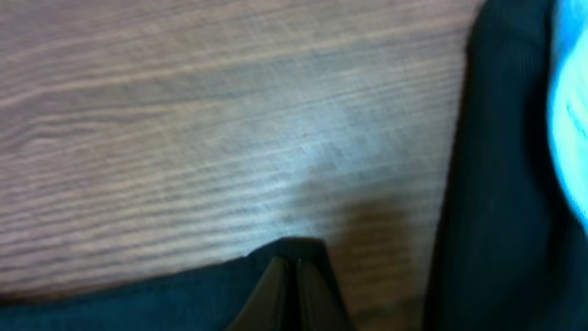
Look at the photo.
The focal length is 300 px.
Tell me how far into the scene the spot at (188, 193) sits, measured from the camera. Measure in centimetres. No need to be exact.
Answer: 11 cm.
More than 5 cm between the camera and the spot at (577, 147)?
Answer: Yes.
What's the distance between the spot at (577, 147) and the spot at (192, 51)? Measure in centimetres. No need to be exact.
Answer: 13 cm.
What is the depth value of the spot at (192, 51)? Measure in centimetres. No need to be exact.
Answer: 12 cm.
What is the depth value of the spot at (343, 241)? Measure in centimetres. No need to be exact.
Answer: 10 cm.
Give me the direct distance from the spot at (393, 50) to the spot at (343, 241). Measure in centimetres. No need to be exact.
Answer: 7 cm.
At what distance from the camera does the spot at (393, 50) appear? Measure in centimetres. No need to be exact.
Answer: 11 cm.
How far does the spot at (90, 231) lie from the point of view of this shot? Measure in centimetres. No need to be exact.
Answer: 12 cm.
